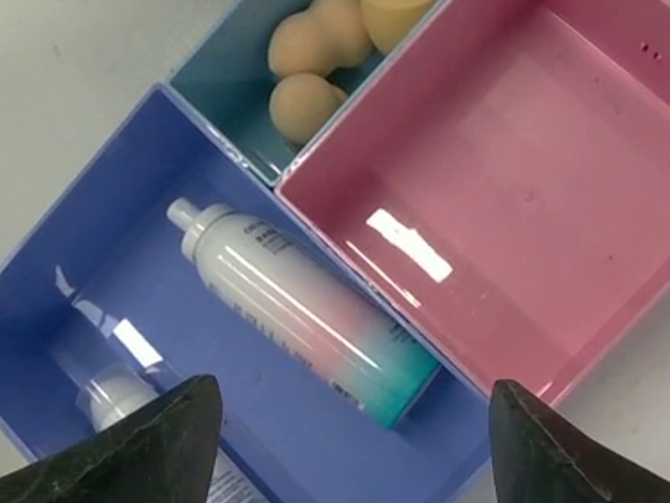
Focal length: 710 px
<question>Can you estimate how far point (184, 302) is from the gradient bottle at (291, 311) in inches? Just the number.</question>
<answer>3.4</answer>
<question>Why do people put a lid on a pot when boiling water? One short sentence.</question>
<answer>It traps heat so the water boils faster.</answer>
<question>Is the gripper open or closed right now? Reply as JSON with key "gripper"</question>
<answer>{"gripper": "open"}</answer>
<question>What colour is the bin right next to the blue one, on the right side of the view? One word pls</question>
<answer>Pink</answer>
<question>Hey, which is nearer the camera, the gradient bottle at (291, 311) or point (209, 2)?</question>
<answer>gradient bottle at (291, 311)</answer>
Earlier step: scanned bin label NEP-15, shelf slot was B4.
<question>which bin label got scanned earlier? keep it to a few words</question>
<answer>Bin label NEP-15</answer>
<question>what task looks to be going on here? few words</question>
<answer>Sorting toiletries into bins</answer>
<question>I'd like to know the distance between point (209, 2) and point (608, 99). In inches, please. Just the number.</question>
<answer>8.9</answer>
